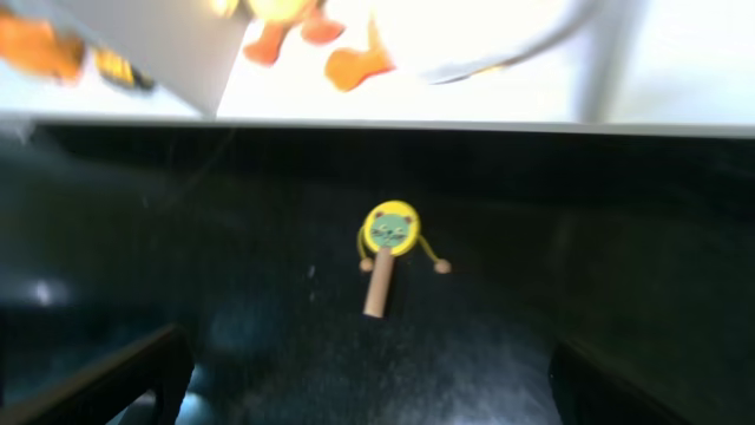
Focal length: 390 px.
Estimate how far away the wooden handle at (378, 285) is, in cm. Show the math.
True span: about 6.1 cm
Opposite edges: (372, 317), (386, 249)
Span in pixels = sqrt((386 - 372)^2 + (317 - 249)^2) = 69 px
Distance = focal length * true span / span in pixels = 390 * 6.1 / 69 = 34.5 cm
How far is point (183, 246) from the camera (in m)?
0.460
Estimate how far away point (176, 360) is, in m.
0.088
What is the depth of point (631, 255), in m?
0.283
